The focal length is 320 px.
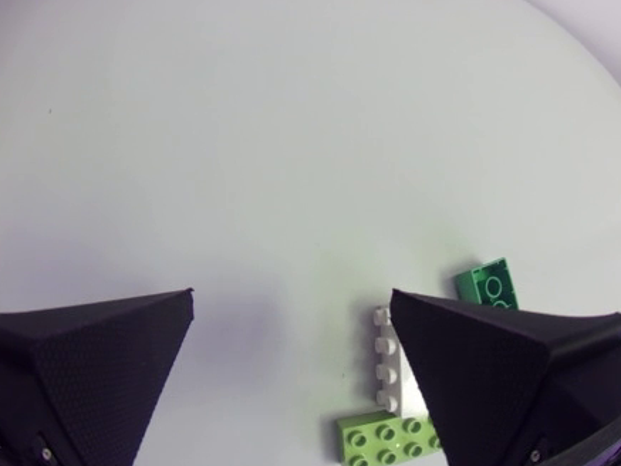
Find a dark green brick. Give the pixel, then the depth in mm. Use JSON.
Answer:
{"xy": [488, 284], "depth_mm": 183}

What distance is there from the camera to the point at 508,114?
0.816ft

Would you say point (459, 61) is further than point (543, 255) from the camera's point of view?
Yes

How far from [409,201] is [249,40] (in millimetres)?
188

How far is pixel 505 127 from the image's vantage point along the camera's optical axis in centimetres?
24.3

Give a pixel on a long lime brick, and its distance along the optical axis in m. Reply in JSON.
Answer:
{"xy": [387, 438], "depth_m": 0.148}

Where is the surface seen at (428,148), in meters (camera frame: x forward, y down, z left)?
(0.224, -0.062, -0.088)

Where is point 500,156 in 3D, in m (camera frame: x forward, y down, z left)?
(0.232, -0.061, -0.160)

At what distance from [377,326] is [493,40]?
13.53 inches

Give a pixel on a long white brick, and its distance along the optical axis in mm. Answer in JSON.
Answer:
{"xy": [387, 360], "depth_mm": 164}

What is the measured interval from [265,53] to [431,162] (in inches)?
6.25

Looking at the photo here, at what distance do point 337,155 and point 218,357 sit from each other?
0.148 meters

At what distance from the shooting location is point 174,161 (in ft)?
0.655

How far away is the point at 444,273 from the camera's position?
0.650ft

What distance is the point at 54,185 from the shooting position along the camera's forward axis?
18.5 cm

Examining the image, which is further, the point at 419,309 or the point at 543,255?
the point at 543,255

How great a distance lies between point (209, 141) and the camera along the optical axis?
0.206 meters

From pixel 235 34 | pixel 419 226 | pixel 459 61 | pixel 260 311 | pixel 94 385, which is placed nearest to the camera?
pixel 94 385

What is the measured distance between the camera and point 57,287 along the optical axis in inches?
6.52

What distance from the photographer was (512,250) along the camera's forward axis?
0.686 feet
